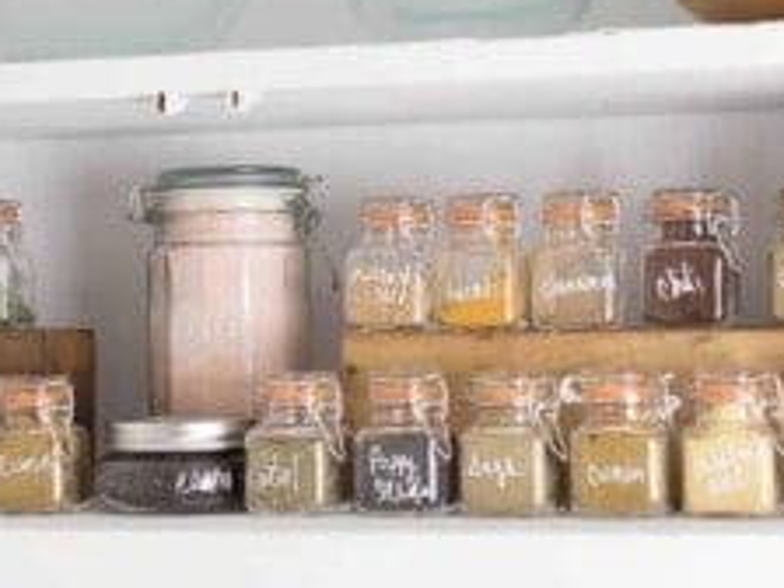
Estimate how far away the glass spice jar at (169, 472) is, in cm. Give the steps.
Edge pixels: (96, 468), (244, 467)
True size ≈ 9.8 cm
Apparent size = √((244 - 96)² + (468 - 467)²) = 148 px
Focal length ≈ 2290 px
Distance from the camera = focal length × true size / apparent size = 2290 × 9.8 / 148 = 151.6 cm
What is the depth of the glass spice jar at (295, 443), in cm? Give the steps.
Edge pixels: (295, 373), (295, 513)
True size ≈ 9.1 cm
Apparent size = 513 - 373 = 140 px
Distance from the camera = focal length × true size / apparent size = 2290 × 9.1 / 140 = 148.8 cm
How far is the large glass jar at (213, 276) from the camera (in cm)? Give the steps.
Edge pixels: (224, 165), (224, 417)
True size ≈ 17.3 cm
Apparent size = 417 - 165 = 252 px
Distance from the camera = focal length × true size / apparent size = 2290 × 17.3 / 252 = 157.2 cm
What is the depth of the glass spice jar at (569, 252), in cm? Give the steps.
Edge pixels: (575, 190), (575, 330)
True size ≈ 9.2 cm
Apparent size = 330 - 190 = 140 px
Distance from the camera = focal length × true size / apparent size = 2290 × 9.2 / 140 = 150.5 cm
